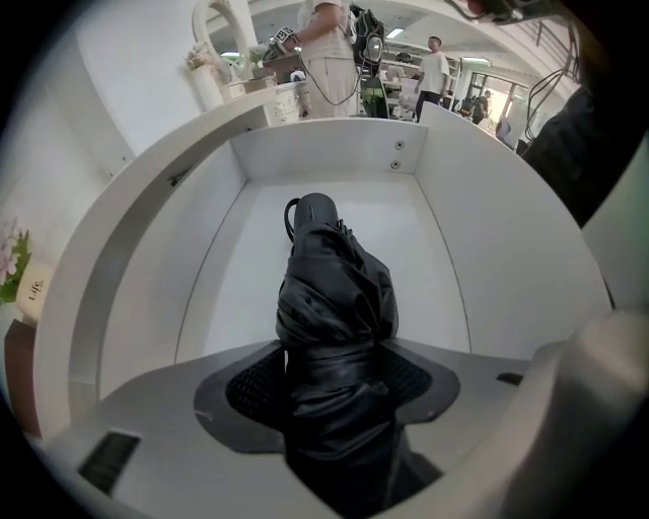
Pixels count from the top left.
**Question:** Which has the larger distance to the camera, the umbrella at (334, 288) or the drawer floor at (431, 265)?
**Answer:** The drawer floor.

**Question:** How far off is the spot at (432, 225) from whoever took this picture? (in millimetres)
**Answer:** 166 millimetres.

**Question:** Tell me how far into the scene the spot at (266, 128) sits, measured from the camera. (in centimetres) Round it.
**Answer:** 16 centimetres.

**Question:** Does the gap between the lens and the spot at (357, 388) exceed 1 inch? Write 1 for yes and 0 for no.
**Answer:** 1

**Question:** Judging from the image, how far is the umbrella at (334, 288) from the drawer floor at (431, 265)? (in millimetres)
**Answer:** 119 millimetres.

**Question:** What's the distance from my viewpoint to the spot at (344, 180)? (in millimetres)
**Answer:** 212 millimetres.

